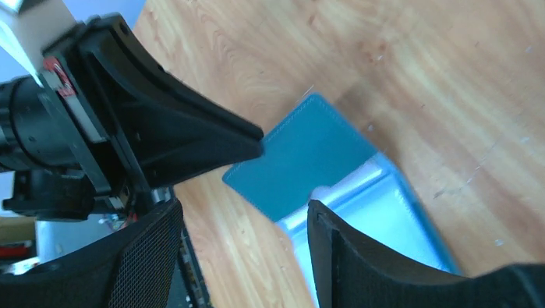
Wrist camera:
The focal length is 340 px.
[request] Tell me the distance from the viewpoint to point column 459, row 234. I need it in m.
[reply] It's roughly 0.196 meters from the lens.
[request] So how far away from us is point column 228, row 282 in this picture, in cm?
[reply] I'd estimate 32.6 centimeters.
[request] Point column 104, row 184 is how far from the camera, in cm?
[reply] The depth is 19.6 centimeters.
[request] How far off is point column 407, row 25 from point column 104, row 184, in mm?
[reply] My estimate is 224 millimeters.
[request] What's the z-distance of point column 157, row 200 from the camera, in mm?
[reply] Roughly 444 millimeters from the viewpoint.
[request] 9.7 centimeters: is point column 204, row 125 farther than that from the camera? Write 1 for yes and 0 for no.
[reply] 1
